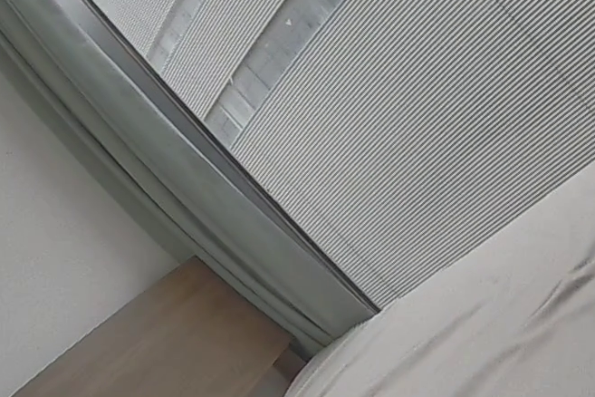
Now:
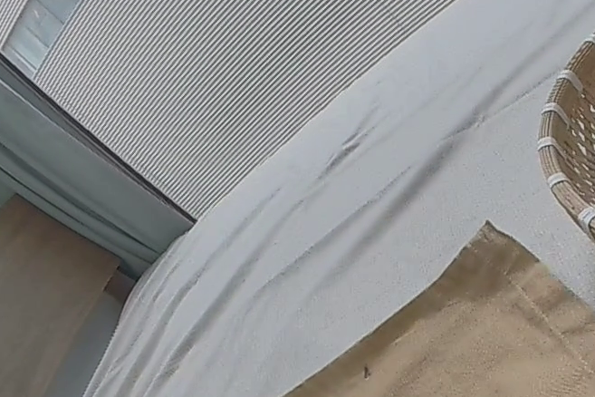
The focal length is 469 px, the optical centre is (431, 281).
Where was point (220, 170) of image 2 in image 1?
[410, 262]
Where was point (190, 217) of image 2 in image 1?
[373, 306]
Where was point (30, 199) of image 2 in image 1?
[208, 264]
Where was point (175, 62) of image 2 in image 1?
[372, 144]
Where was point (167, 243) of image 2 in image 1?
[344, 330]
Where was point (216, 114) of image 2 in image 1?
[412, 203]
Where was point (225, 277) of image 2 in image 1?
out of view
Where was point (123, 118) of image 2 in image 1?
[314, 196]
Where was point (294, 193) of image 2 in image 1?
[505, 327]
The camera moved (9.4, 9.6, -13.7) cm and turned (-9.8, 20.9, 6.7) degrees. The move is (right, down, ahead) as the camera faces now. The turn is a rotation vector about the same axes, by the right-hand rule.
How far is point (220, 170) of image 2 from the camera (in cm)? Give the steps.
Match in image 1: (410, 262)
Lens distortion: too large to triangulate
Depth ≈ 127.3 cm
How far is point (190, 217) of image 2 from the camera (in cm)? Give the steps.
Match in image 1: (373, 306)
Lens distortion: too large to triangulate
Depth ≈ 131.3 cm
